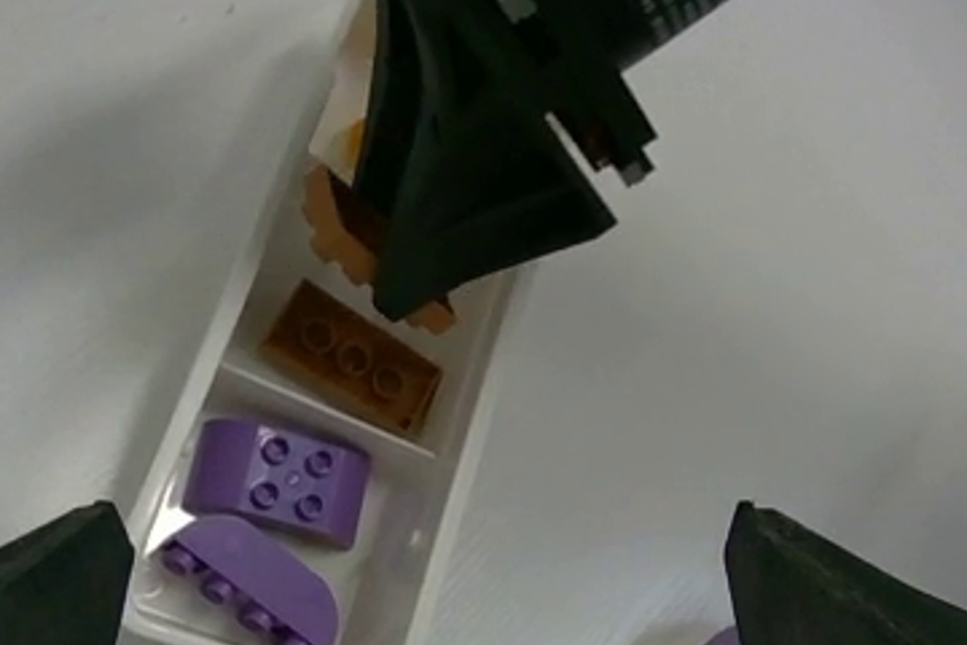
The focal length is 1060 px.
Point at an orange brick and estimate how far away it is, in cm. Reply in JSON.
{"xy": [353, 356], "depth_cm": 39.6}
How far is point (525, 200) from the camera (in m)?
0.30
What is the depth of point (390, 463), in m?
0.39
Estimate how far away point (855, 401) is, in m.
0.52
